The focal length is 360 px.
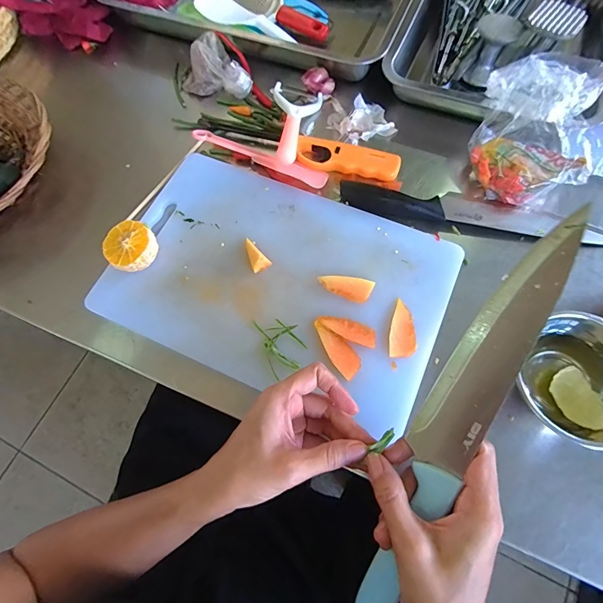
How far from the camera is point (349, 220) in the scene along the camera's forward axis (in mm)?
406

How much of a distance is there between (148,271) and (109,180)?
7.35 inches

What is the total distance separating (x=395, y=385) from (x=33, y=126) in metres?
0.538

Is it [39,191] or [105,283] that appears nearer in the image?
[105,283]

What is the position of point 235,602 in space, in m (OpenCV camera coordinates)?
(-0.061, 0.277, 0.329)

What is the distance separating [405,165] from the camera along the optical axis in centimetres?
44.6

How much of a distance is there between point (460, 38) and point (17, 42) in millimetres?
659

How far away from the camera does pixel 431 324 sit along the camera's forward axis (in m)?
0.356

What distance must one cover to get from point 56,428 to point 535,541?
1.355 m

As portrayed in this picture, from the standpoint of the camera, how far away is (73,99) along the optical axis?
56.2 cm

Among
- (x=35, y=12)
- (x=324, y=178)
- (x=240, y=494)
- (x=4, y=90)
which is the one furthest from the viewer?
(x=35, y=12)

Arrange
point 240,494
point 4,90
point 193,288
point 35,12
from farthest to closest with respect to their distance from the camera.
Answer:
point 35,12 → point 4,90 → point 193,288 → point 240,494

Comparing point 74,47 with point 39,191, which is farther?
point 74,47

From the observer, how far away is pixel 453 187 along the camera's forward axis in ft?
1.446

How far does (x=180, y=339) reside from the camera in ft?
1.194

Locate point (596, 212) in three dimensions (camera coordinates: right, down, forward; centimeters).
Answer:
(33.4, -10.1, 40.4)

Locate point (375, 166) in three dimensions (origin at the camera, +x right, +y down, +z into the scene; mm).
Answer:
(89, -163, 429)

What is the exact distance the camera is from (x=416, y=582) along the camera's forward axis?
0.212 meters

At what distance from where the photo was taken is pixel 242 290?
38.2cm

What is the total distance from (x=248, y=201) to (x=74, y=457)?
3.802 feet

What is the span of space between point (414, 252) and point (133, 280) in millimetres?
309

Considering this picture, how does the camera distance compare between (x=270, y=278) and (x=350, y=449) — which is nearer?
(x=350, y=449)

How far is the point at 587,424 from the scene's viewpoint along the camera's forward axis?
0.308 m
